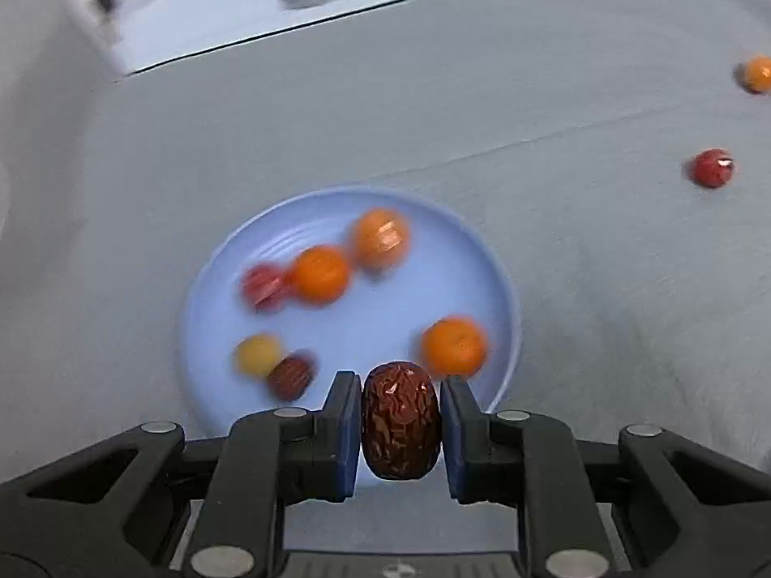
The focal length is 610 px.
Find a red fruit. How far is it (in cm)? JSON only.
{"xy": [712, 170], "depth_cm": 41.1}
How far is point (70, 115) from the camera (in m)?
0.412
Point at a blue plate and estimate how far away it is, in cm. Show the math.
Position in the image: (451, 272)
Edge pixels: (182, 318), (513, 290)
Size in the image = sqrt((513 - 182)^2 + (318 - 290)^2) = 332 px
Actual size ≈ 19.5 cm
Distance = focal length * actual size / size in the image = 610 * 19.5 / 332 = 35.8 cm
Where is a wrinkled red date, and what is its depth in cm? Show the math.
Position in the image: (401, 408)
Edge pixels: (401, 361), (401, 479)
Size in the image = 479 - 361 = 118 px
Actual size ≈ 2.7 cm
Distance = focal length * actual size / size in the image = 610 * 2.7 / 118 = 14.0 cm
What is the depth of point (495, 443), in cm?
10.3
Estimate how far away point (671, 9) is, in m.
0.553
